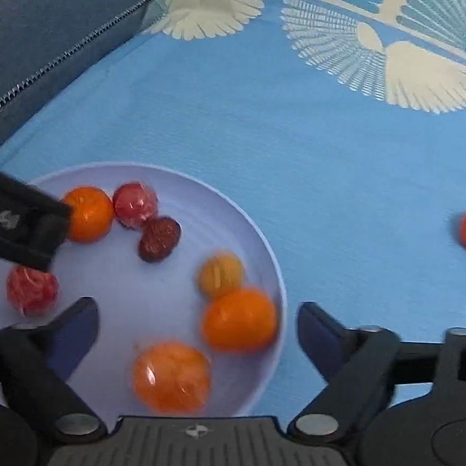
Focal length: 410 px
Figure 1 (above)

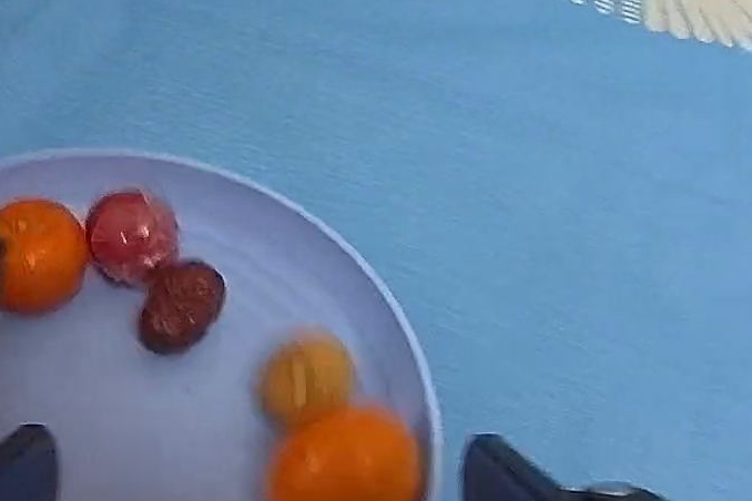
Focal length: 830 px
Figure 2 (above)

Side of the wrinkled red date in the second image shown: left.
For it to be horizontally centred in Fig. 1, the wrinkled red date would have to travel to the right.
